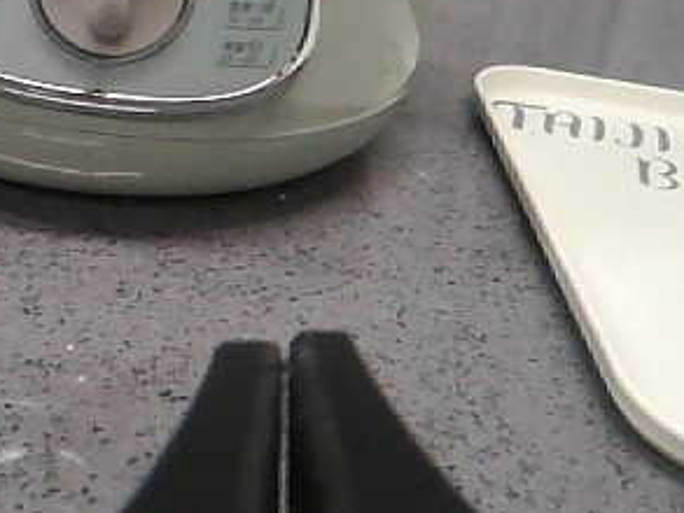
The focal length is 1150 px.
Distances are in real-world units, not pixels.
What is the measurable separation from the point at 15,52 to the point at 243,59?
6.3cm

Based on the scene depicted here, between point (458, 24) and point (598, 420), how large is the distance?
1.108ft

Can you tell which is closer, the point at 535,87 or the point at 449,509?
the point at 449,509

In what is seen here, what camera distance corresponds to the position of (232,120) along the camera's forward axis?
33.6 cm

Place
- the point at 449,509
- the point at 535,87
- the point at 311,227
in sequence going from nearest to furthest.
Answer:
the point at 449,509
the point at 311,227
the point at 535,87

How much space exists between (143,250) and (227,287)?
30 mm

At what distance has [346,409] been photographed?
10.0 cm

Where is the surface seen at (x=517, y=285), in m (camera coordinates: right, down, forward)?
(0.057, 0.009, 0.383)

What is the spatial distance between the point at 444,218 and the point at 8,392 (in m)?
0.183

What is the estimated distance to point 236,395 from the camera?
0.335 feet

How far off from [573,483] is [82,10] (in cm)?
17.5

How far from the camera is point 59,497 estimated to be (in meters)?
0.258

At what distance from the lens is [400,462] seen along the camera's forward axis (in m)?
0.092

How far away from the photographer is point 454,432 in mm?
311

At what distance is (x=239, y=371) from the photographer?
108 mm

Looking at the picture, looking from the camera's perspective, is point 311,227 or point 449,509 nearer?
point 449,509

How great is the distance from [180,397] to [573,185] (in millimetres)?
213

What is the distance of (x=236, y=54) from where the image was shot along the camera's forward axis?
1.049 ft

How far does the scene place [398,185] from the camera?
1.408 ft

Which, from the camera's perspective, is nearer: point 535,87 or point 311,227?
point 311,227

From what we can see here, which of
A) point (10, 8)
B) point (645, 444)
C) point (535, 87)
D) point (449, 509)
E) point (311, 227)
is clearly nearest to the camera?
point (449, 509)

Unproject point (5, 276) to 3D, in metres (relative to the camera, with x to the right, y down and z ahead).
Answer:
(-0.094, 0.006, 0.323)

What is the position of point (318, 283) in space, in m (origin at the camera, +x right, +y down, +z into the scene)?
(-0.007, 0.008, 0.357)
